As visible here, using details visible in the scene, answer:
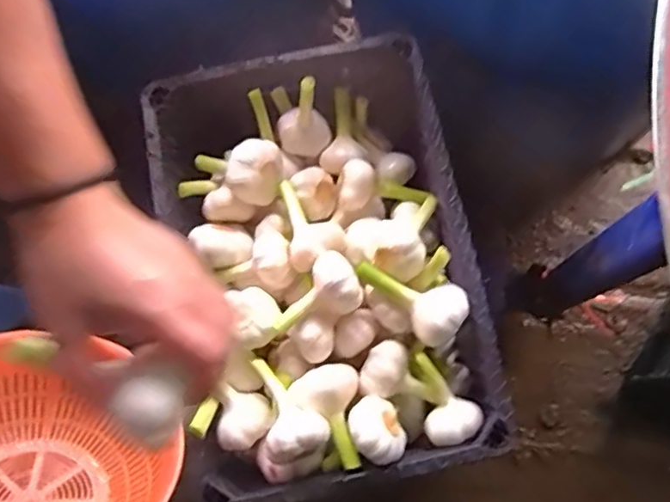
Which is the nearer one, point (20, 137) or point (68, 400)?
point (20, 137)

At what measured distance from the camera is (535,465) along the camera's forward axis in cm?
81.7

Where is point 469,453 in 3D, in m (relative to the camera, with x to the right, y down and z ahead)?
(0.121, 0.182, 0.524)

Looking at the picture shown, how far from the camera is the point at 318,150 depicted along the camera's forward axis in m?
0.669

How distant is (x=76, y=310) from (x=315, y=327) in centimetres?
27.6

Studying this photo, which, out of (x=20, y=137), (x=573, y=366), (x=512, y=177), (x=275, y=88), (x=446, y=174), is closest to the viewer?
(x=20, y=137)

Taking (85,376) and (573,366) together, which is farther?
(573,366)

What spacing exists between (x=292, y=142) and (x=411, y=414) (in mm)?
320

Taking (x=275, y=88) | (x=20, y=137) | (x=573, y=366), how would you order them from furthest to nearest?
(x=573, y=366) > (x=275, y=88) > (x=20, y=137)

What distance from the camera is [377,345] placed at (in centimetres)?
57.6

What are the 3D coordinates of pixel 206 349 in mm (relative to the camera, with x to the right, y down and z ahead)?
(-66, 51, 316)

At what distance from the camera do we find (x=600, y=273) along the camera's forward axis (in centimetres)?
56.6

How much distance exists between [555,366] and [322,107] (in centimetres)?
50.0

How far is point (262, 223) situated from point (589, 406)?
0.537m

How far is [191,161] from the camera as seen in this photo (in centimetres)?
66.2

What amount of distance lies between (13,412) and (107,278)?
0.263 m

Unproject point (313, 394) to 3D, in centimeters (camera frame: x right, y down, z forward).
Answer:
(-1.9, 13.1, 54.6)

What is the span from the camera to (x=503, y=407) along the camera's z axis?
0.529 metres

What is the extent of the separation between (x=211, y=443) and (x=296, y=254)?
199 millimetres

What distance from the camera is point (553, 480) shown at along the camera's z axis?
0.808 metres

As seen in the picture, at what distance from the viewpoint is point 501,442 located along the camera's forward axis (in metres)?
0.521

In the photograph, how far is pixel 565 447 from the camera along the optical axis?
0.812 metres

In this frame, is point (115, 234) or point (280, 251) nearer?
point (115, 234)
